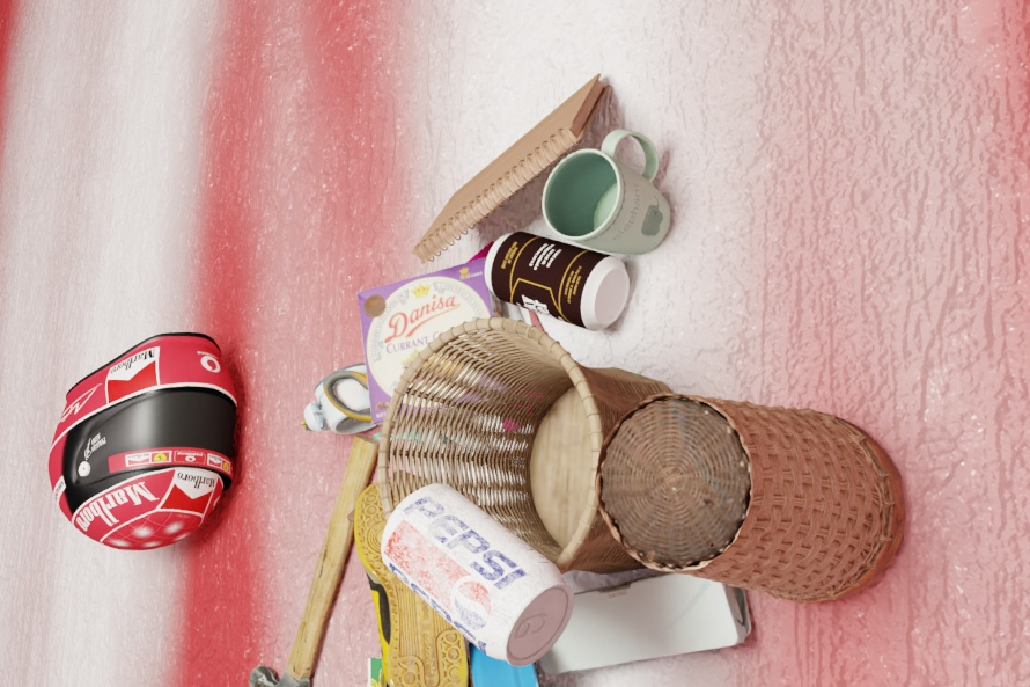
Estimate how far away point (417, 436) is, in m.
1.14
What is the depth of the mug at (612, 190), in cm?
96.2
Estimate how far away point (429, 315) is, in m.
1.06
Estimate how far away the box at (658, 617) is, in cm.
91.2
